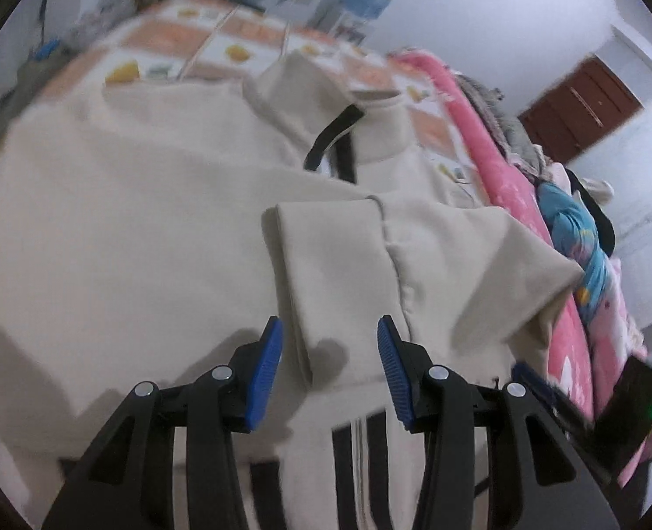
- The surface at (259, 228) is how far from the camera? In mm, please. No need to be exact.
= 153
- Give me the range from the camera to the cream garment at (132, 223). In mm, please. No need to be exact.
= 112
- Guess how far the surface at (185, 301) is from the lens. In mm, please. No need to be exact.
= 118
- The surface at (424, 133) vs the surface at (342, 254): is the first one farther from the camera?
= Yes.
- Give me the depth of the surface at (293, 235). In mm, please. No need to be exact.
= 151
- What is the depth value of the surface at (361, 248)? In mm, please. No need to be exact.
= 164
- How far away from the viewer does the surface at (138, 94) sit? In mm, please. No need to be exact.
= 127
